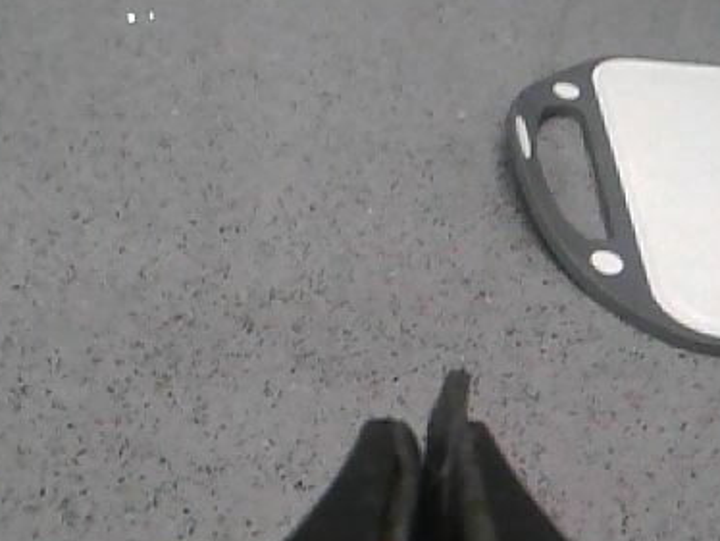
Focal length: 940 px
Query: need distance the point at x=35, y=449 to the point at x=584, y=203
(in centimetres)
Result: 27.6
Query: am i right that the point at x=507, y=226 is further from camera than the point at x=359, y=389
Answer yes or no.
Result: Yes.
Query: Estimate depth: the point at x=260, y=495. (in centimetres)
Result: 33.7
